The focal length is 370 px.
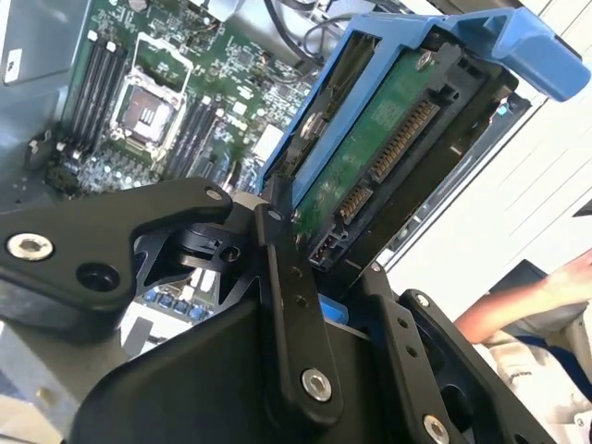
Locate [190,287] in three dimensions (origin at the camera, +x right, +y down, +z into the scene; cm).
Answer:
(-13.7, 8.8, 48.3)

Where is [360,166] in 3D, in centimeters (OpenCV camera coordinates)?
(2.0, -1.6, 11.0)

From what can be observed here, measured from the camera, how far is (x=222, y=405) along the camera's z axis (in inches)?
2.47

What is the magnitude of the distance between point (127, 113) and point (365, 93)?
432mm

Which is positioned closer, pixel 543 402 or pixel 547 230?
pixel 547 230

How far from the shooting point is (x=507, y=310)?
848mm

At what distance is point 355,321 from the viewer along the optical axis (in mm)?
109

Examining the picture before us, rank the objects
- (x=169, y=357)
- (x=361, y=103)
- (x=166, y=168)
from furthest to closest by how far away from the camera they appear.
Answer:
(x=166, y=168), (x=361, y=103), (x=169, y=357)

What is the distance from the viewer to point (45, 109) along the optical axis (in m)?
0.42

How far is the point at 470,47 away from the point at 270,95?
389 mm

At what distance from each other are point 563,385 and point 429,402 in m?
1.09

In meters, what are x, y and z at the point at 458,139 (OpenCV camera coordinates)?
(0.043, -0.021, 0.095)

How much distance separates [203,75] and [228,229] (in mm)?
395

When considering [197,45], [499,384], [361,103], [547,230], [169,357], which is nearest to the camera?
[169,357]

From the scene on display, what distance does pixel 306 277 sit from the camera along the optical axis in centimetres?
9.3

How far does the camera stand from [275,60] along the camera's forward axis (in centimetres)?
44.0

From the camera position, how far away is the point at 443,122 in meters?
0.10

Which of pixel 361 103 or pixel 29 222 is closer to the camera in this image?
pixel 29 222

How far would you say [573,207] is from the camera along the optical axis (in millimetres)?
574

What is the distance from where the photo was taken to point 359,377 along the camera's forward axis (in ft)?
0.27

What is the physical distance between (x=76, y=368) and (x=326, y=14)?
36.2 cm

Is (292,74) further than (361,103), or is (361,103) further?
(292,74)
